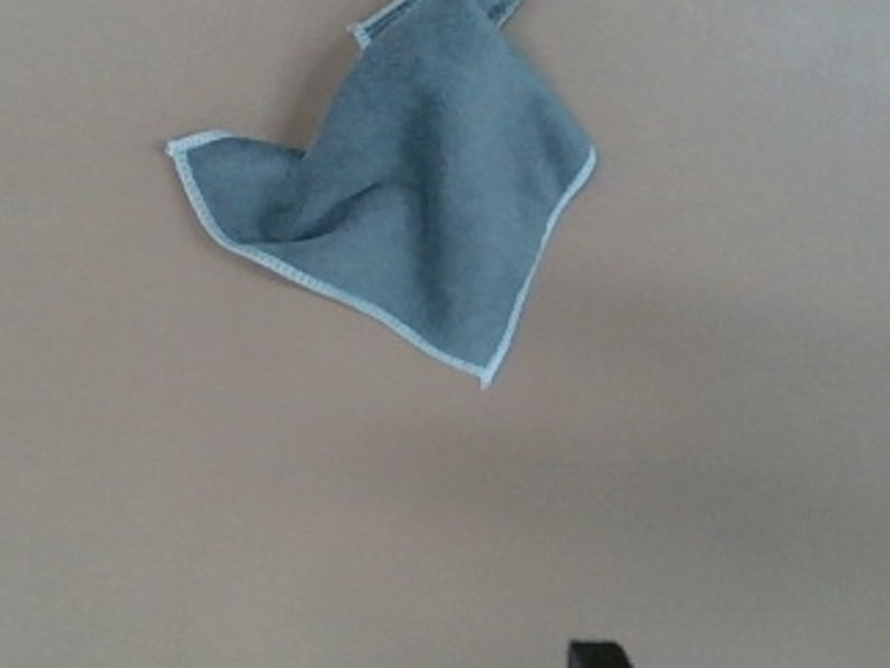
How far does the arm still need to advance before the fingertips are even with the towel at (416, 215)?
Approx. 387 mm.
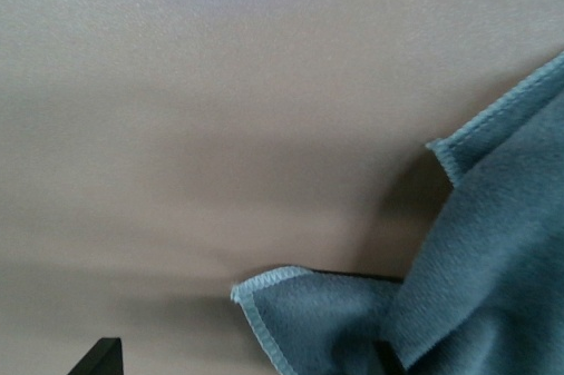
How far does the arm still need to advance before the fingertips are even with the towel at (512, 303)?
Approx. 21 mm.
